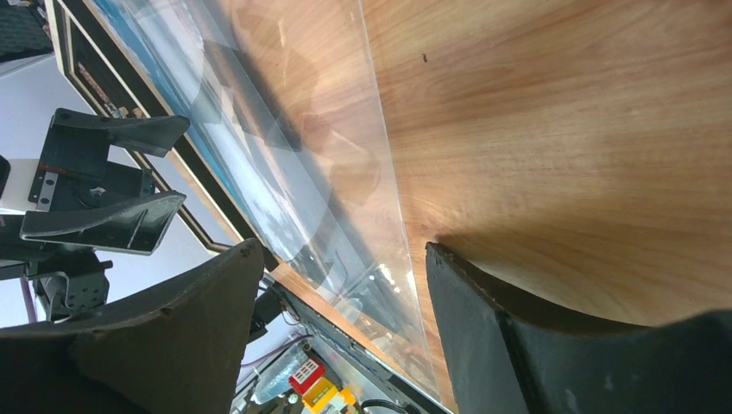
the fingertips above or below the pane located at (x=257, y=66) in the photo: below
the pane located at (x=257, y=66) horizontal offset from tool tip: 4cm left
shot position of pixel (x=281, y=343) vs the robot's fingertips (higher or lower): lower
